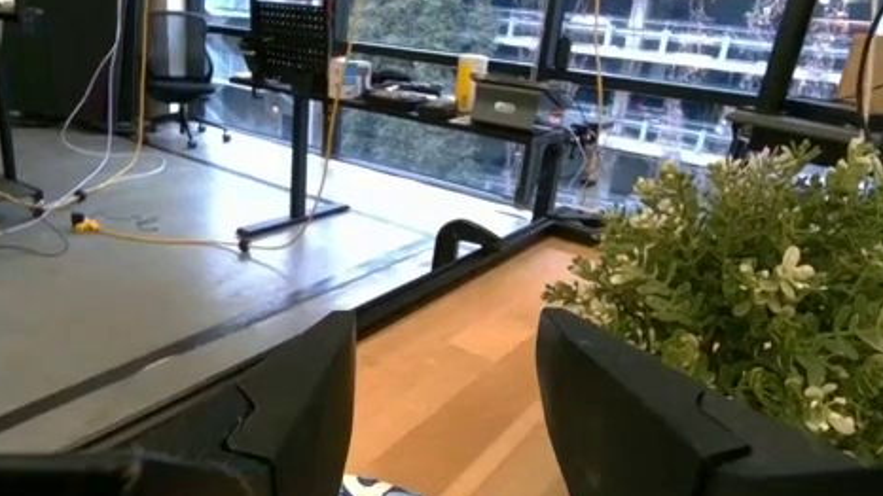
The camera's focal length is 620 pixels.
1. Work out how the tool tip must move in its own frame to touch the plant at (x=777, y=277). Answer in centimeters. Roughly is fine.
13 centimeters to the right; 4 centimeters down; 11 centimeters forward.
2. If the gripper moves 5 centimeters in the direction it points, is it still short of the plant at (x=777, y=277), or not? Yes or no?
Yes.
